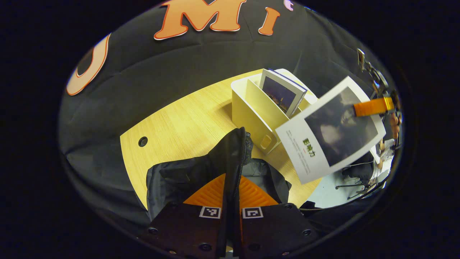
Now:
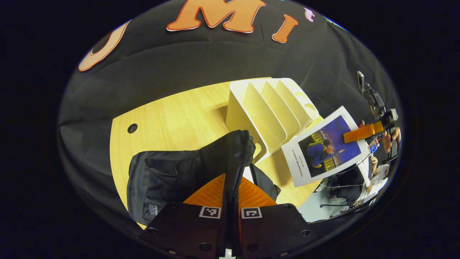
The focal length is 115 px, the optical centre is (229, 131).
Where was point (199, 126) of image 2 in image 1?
[208, 127]
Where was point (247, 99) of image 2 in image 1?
[249, 94]
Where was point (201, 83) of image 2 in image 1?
[199, 86]
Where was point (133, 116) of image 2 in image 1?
[140, 129]
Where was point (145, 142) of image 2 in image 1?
[160, 153]
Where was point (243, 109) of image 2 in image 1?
[248, 106]
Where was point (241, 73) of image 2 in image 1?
[235, 70]
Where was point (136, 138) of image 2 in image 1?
[149, 150]
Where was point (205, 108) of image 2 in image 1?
[209, 109]
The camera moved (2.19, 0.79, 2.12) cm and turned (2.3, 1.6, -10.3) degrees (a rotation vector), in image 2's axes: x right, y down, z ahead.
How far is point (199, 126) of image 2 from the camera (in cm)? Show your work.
Match in image 1: (208, 127)
Lens distortion: small
Corrected for the turn = (208, 127) rotated by (-2.3, -1.6, 10.3) degrees = (205, 128)
Parallax in x = 205 - 199 = 6 px, too small to triangulate
Depth by eye ≈ 42.6 cm
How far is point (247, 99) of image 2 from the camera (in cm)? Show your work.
Match in image 1: (249, 94)
Lens distortion: too large to triangulate
Depth by eye ≈ 39.9 cm
